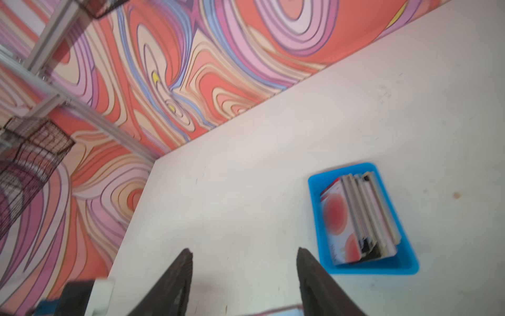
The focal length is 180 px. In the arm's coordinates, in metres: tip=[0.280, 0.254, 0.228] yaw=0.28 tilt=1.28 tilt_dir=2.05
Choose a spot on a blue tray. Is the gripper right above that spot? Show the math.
Blue tray: pixel (382, 266)
Going straight down, the gripper lands at: (334, 301)
Offset right in the picture ≈ 0.067 m
Offset up in the picture ≈ 0.021 m
Picture right, in the arm's axes = (cos(yaw), sin(yaw)) = (cos(0.28), sin(0.28)) = (0.961, 0.276)
Picture up, in the arm's axes = (-sin(yaw), cos(yaw)) = (-0.276, 0.961)
Move = offset right · picture right + offset up · picture up = 0.067 · (0.961, 0.276) + 0.021 · (-0.276, 0.961) = (0.059, 0.039) m
New position = tip + move = (0.280, 0.254) + (0.059, 0.039) = (0.339, 0.293) m
Distance to move = √(0.059² + 0.039²) = 0.071 m
Lined up (within 0.02 m)? 0.071 ≥ 0.02, so no
